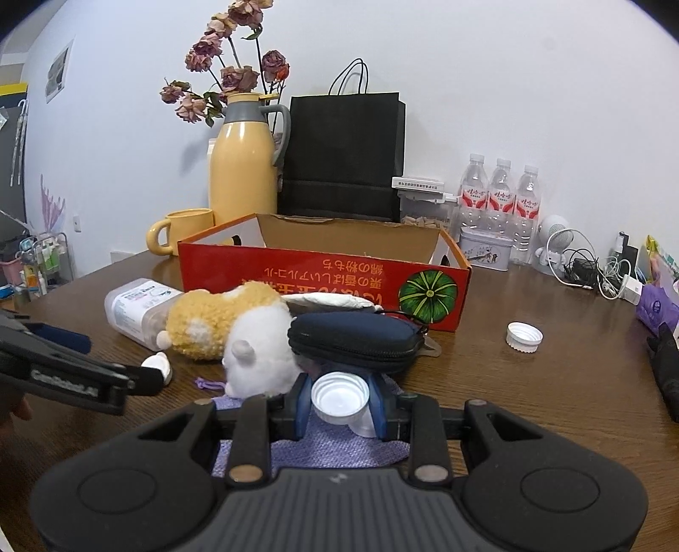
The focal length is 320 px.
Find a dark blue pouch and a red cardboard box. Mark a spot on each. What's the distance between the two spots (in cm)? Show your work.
Dark blue pouch: at (378, 342), depth ≈ 14.8 cm
Red cardboard box: at (408, 269), depth ≈ 29.3 cm
Gap across the image ≈ 7.0 cm
Depth gap = 29.3 - 14.8 = 14.5 cm
Straight-line distance = sqrt(gap across the image^2 + depth gap^2) = sqrt(7.0^2 + 14.5^2) = 16.1 cm
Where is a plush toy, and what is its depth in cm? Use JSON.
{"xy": [201, 319], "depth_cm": 22.2}
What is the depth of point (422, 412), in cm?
8.6
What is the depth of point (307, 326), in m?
0.160
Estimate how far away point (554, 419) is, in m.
0.192
